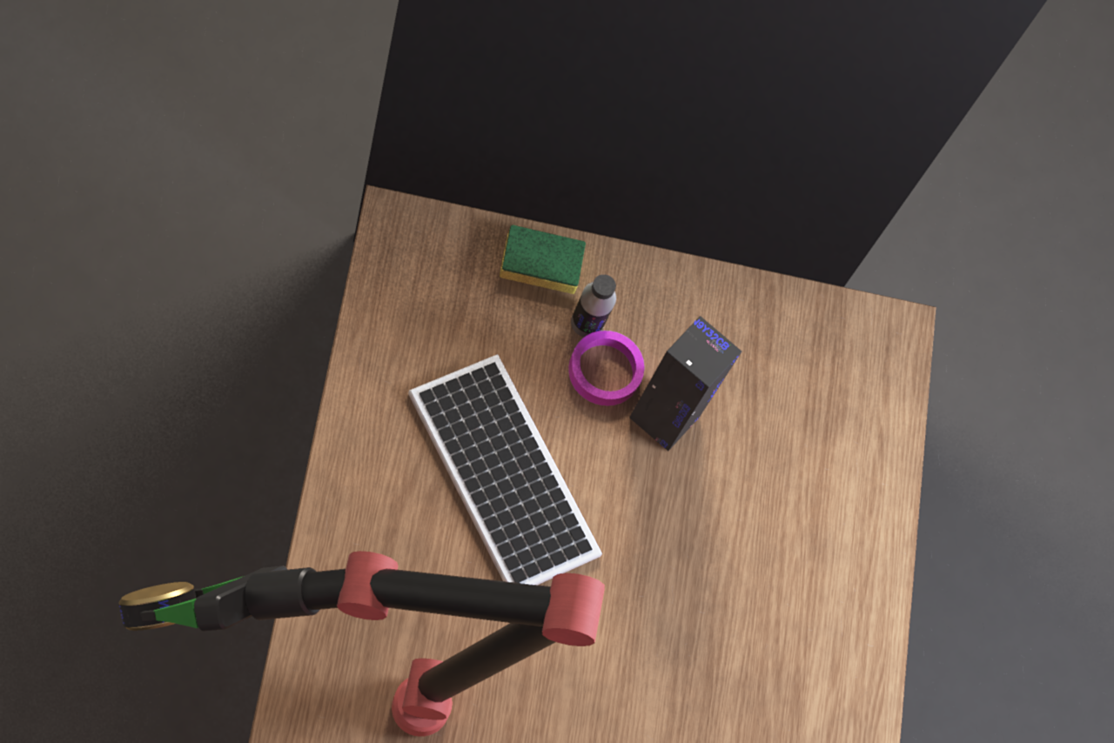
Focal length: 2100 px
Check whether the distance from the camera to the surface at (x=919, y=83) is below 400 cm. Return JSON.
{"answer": true}
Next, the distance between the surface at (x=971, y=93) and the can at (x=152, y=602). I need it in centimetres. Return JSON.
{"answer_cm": 137}
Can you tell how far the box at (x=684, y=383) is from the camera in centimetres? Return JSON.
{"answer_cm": 260}
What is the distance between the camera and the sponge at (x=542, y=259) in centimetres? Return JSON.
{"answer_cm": 281}
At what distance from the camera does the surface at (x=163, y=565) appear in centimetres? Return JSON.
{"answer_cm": 339}
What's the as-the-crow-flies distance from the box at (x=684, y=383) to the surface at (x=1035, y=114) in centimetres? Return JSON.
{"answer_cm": 169}
